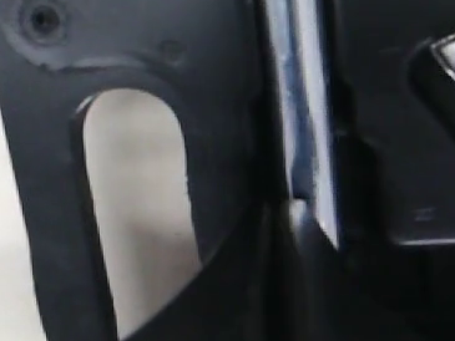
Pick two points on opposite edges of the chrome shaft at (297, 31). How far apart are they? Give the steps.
Real size ~ 1.0 cm
Endpoints: (268, 35), (321, 28)
Size in pixels = sqrt((321 - 268)**2 + (35 - 28)**2) = 53 px
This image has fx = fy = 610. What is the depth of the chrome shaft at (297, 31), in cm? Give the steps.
Depth = focal length * real size / size in pixels = 610 * 1.0 / 53 = 11.5 cm
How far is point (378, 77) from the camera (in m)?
0.116
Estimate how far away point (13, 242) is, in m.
0.159
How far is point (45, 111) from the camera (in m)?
0.120
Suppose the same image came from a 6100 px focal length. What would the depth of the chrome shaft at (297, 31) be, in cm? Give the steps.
Depth = focal length * real size / size in pixels = 6100 * 1.0 / 53 = 115.1 cm
